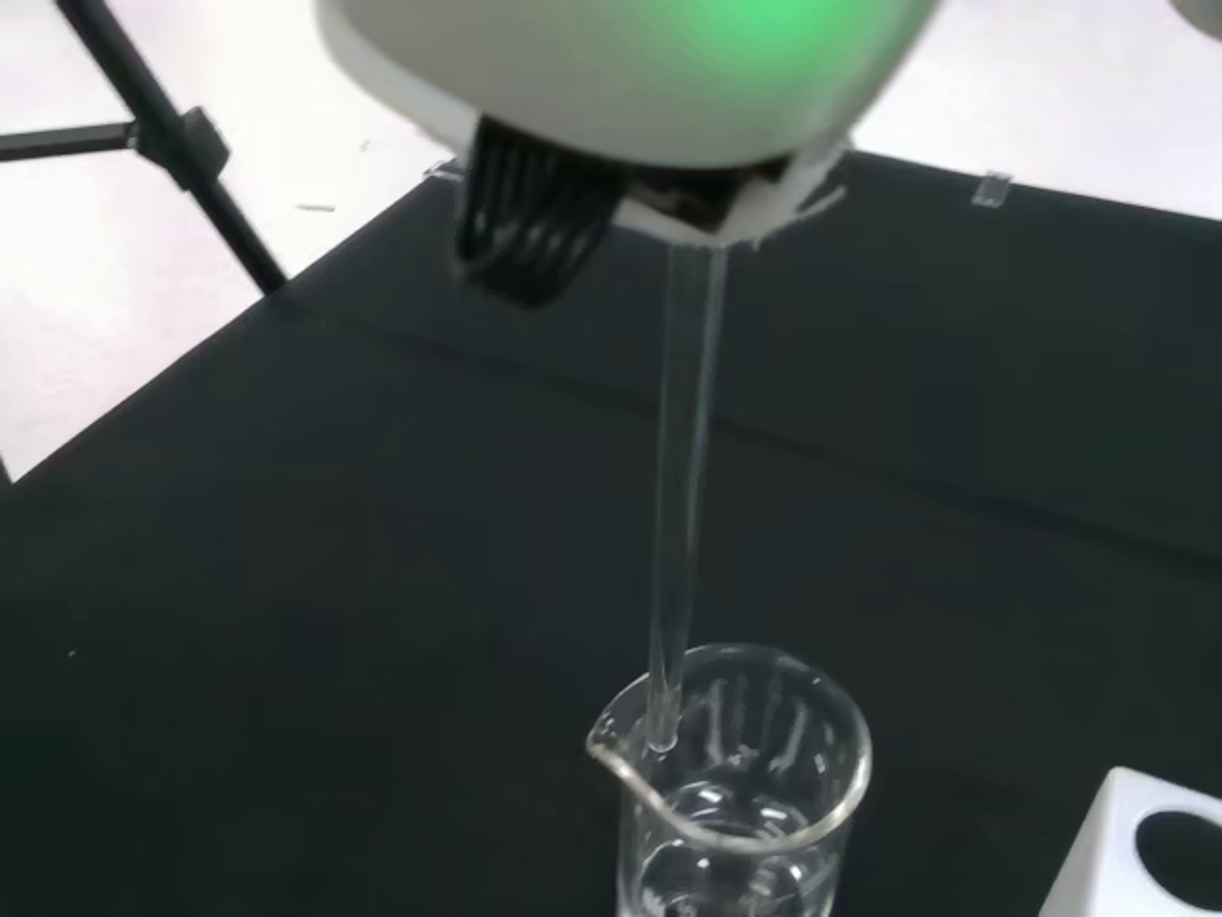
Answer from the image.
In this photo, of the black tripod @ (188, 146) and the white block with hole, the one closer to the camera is the white block with hole.
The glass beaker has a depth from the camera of 35.4 cm.
